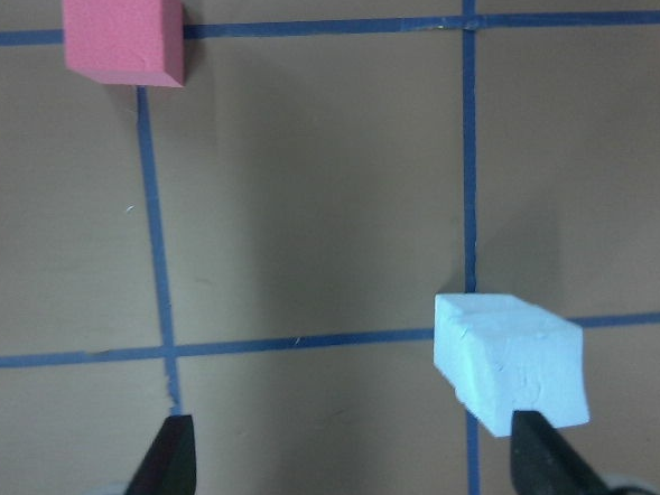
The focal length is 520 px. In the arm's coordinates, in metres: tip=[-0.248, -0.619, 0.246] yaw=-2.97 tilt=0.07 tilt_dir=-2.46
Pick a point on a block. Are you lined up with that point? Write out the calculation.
Block: at (509, 355)
Going straight down, the gripper lands at: (309, 288)
Error right in the picture ~ 0.112 m
Error up in the picture ~ -0.025 m
Picture right, in the arm's axes = (cos(yaw), sin(yaw)) = (cos(-2.97), sin(-2.97)) = (-0.985, -0.171)
Picture up, in the arm's axes = (-sin(yaw), cos(yaw)) = (0.171, -0.985)
Move = error right * picture right + error up * picture up = 0.112 * (-0.985, -0.171) + (-0.025) * (0.171, -0.985) = (-0.115, 0.005) m
Target = tip + move = (-0.248, -0.619) + (-0.115, 0.005) = (-0.363, -0.614) m
Distance to move = sqrt((-0.115)**2 + 0.005**2) = 0.115 m
Lined up (within 0.02 m)? 0.115 >= 0.02, so no
